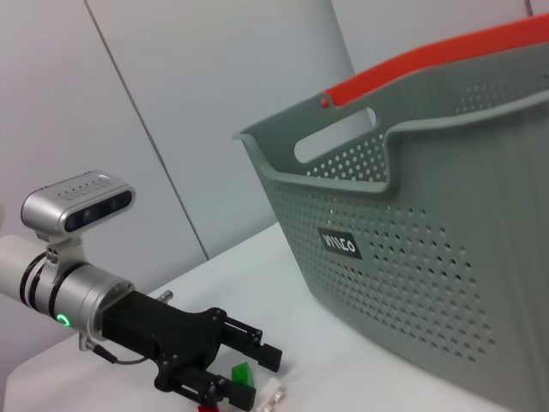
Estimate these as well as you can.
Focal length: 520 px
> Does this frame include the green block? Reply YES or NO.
YES
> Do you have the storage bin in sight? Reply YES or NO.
YES
